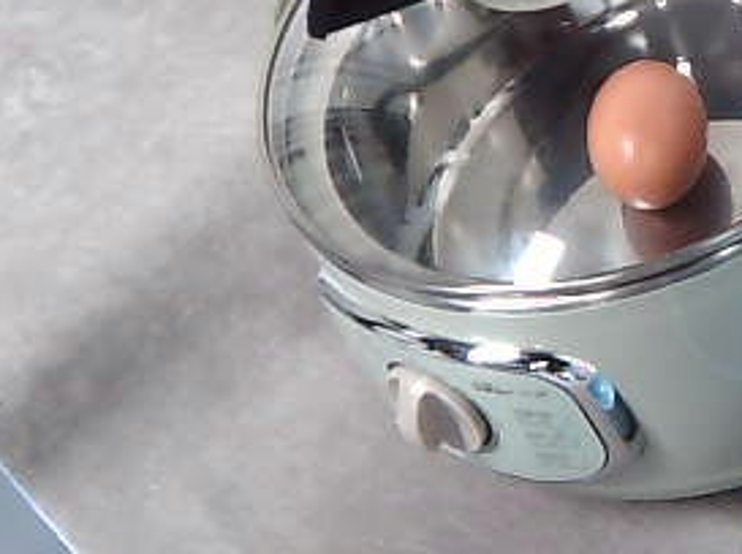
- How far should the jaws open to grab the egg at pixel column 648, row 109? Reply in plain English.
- 4.1 cm, roughly.
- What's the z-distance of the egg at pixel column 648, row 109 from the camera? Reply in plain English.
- I'd say 41.9 cm.
